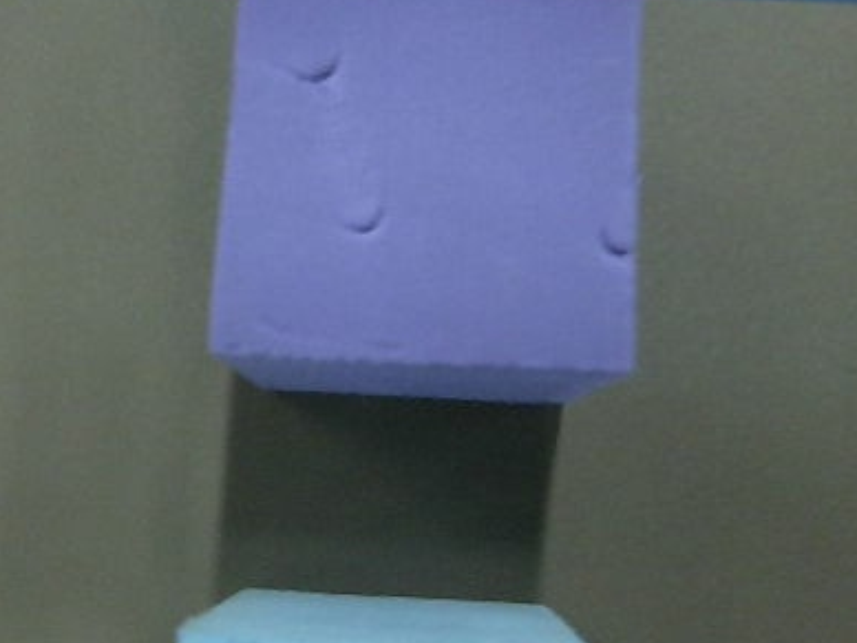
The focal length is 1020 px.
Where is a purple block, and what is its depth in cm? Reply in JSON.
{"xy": [429, 188], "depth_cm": 15.0}
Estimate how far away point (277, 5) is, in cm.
15.5
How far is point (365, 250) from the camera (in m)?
0.149
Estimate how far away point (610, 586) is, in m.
0.198
